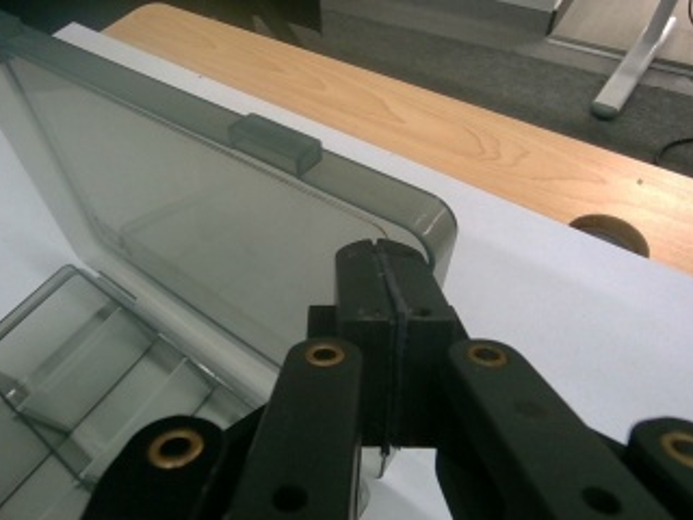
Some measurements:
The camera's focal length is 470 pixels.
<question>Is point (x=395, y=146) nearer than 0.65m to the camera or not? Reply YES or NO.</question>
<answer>YES</answer>
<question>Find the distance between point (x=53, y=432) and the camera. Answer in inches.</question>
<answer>Relative to the camera, point (x=53, y=432) sits at a depth of 9in.</answer>
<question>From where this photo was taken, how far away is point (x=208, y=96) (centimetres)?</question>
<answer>The distance from the camera to point (x=208, y=96) is 40cm.</answer>
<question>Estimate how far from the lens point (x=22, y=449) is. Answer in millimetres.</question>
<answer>From where the picture was taken, point (x=22, y=449) is about 216mm away.</answer>
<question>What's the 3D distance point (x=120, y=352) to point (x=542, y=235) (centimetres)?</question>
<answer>The segment joining point (x=120, y=352) and point (x=542, y=235) has a length of 25cm.</answer>
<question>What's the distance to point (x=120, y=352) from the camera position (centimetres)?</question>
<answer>Point (x=120, y=352) sits 24cm from the camera.</answer>
